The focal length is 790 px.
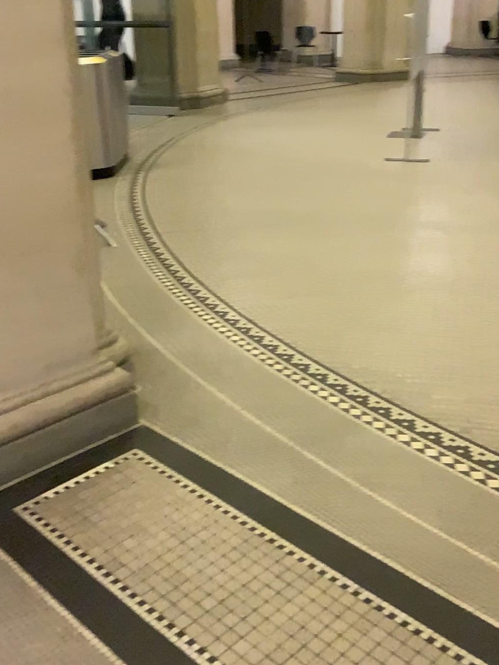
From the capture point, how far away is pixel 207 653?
200cm

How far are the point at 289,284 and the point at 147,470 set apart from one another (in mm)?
1894

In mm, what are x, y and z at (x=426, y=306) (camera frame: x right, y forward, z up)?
(915, 4053, 131)

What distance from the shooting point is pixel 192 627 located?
2079mm

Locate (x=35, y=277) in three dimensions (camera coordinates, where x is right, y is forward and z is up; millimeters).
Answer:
(-714, 2668, 186)

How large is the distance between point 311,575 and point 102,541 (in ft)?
2.06

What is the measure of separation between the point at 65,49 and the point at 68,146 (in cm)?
31

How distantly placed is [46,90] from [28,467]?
4.10 feet

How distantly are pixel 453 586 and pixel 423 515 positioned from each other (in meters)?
0.32

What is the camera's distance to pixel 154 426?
304 centimetres

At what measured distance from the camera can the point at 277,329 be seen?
12.6ft

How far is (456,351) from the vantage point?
356cm

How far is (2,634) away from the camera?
6.83 feet

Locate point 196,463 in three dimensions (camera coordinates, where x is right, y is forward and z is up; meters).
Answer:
(-0.19, 2.79, -0.45)

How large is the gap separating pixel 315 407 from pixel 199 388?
498 mm

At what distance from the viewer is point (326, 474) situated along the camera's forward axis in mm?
2714

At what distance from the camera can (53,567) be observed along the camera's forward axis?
7.57 feet

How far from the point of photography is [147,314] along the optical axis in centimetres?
408
